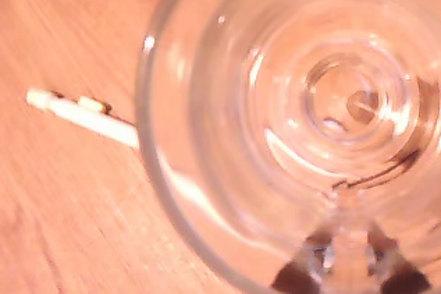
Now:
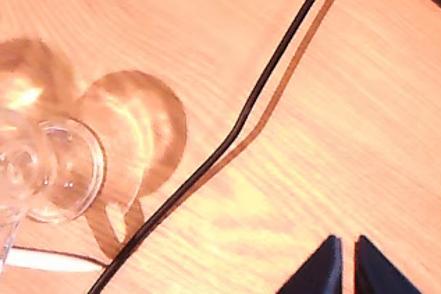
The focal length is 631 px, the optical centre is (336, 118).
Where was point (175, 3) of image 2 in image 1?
out of view
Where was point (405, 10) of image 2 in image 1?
out of view
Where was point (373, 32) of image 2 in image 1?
out of view
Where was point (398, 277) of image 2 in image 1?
on the gripper
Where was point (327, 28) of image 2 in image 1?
out of view
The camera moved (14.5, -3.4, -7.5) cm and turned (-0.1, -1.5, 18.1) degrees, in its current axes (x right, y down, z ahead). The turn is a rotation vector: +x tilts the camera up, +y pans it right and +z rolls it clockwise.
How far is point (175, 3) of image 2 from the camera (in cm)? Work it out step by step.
Match in image 1: out of view, so can't triangulate
Depth ≈ 33.0 cm
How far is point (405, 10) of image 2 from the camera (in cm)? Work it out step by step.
Match in image 1: out of view, so can't triangulate
Depth ≈ 30.8 cm
